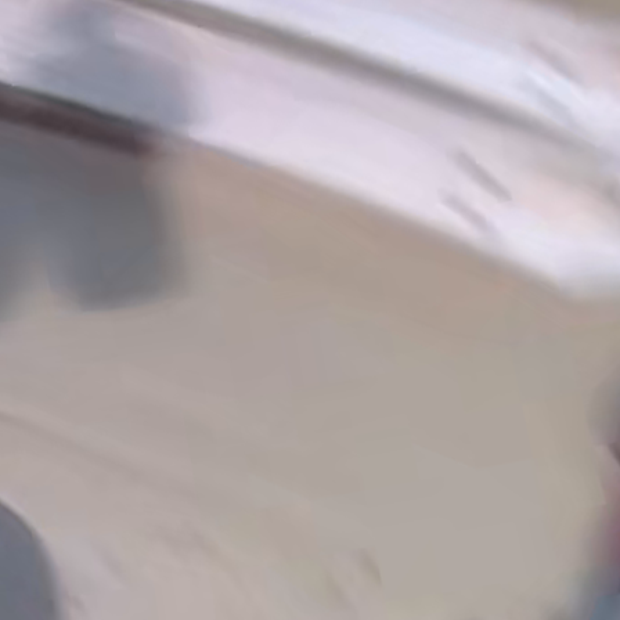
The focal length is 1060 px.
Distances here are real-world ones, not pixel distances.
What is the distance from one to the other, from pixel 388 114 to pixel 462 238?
2.70 inches

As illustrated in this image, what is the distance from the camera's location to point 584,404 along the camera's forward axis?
50.6cm

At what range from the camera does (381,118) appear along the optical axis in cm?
51.1

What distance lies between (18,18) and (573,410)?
12.56 inches

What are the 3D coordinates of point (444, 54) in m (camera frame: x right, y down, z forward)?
(0.064, -0.121, 0.522)

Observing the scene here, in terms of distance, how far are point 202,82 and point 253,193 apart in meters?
0.06

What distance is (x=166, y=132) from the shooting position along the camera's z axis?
497 millimetres

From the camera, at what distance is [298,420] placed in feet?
1.61

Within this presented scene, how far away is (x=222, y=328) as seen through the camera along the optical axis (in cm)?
49.0

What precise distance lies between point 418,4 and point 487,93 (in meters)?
0.06

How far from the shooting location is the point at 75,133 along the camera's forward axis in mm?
501

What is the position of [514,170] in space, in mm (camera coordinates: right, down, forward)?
(96, -65, 518)

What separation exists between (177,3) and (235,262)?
13.1 centimetres

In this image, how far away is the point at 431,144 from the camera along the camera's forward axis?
20.17 inches

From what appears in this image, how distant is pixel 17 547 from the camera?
0.46 meters

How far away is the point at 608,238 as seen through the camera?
0.52 m

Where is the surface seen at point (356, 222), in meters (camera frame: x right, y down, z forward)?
(0.021, -0.041, 0.504)

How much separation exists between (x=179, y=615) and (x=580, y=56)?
0.33 m
